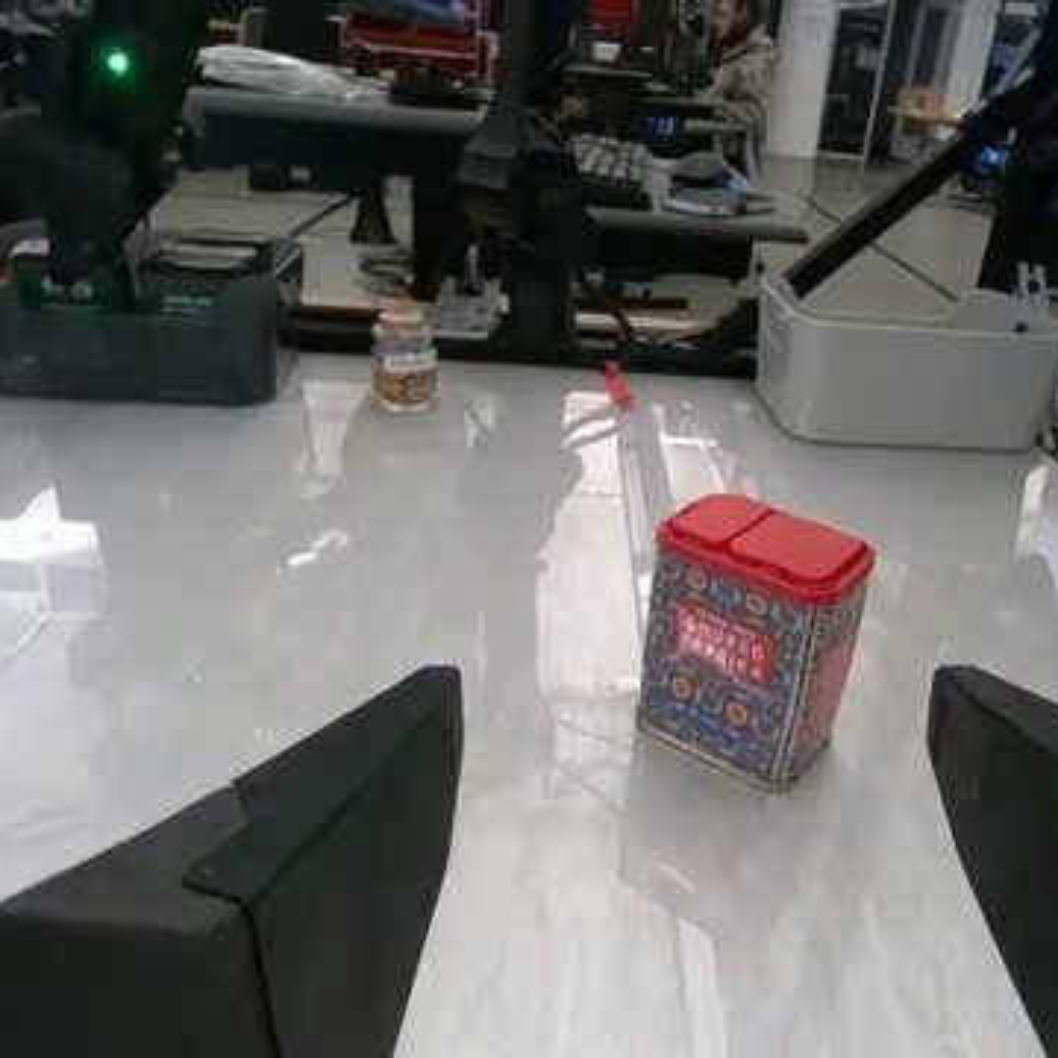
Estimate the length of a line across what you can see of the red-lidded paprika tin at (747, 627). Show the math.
Physical size: about 9.1 cm
Opposite edges: (714, 761), (776, 513)
Apparent size = sqrt((776 - 714)^2 + (761 - 513)^2) = 256 px
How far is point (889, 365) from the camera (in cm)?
61.7
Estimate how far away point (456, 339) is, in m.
0.724
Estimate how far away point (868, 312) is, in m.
0.751
